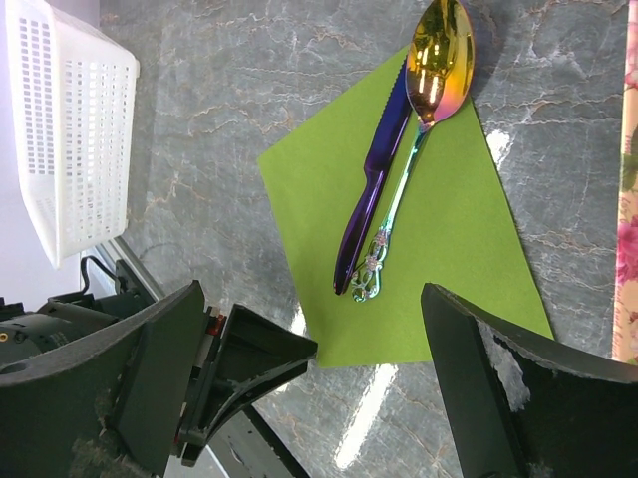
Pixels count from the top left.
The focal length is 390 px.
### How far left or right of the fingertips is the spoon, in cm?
Right by 6.9 cm.

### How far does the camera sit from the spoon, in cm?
20.9 cm.

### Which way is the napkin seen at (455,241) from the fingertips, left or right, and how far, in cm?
Right by 8.9 cm.

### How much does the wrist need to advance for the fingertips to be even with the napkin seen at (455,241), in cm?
7.7 cm.

